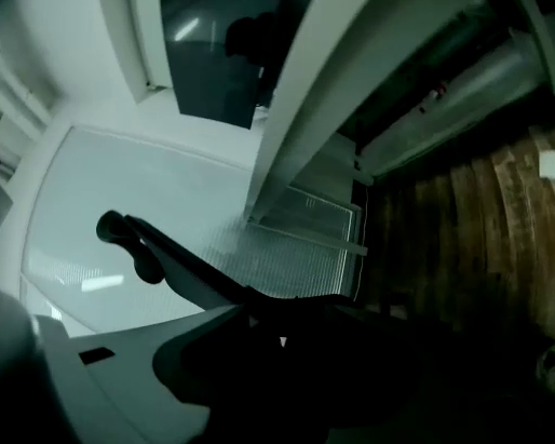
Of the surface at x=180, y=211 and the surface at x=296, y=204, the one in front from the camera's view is the surface at x=180, y=211.
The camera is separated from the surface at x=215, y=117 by 687 mm.
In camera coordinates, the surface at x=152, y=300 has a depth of 705 mm.
